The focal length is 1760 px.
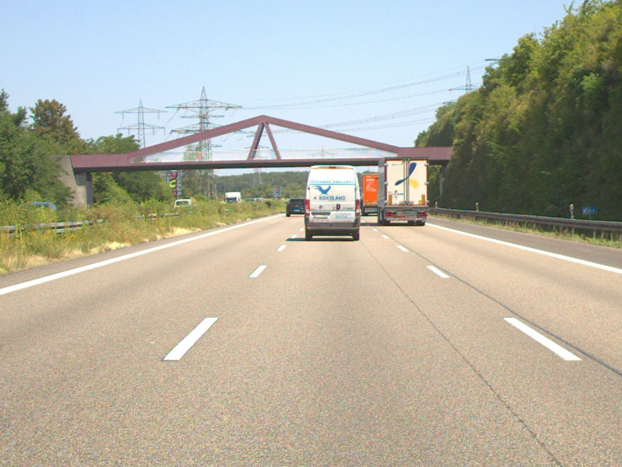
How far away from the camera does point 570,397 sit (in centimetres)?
1351

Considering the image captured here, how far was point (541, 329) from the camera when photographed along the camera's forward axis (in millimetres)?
20439

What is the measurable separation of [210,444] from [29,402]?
2648 mm

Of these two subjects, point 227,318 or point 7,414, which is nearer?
point 7,414

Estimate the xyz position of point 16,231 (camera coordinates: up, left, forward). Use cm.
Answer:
(5, 700, 4211)

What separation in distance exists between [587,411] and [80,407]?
365cm

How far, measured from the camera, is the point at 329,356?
55.5 feet

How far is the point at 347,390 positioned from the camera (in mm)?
13920

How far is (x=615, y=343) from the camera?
1838 cm

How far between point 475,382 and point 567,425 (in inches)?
100

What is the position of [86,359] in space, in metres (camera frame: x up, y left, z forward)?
(-1.17, 2.09, 16.50)

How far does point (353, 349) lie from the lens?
58.1ft

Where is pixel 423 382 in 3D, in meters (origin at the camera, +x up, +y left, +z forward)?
(-1.22, -0.93, 14.50)

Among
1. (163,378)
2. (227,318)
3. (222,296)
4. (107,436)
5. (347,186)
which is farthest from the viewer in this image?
(347,186)

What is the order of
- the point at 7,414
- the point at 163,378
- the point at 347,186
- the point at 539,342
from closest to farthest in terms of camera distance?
1. the point at 7,414
2. the point at 163,378
3. the point at 539,342
4. the point at 347,186

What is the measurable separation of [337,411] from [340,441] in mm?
1522

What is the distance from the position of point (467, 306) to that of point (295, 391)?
11092 millimetres

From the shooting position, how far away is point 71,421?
12.0 meters

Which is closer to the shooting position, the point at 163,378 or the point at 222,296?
the point at 163,378

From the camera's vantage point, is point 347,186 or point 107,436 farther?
point 347,186

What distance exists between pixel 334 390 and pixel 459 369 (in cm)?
208

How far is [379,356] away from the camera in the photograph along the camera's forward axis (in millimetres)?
16929

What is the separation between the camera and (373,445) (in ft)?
35.7
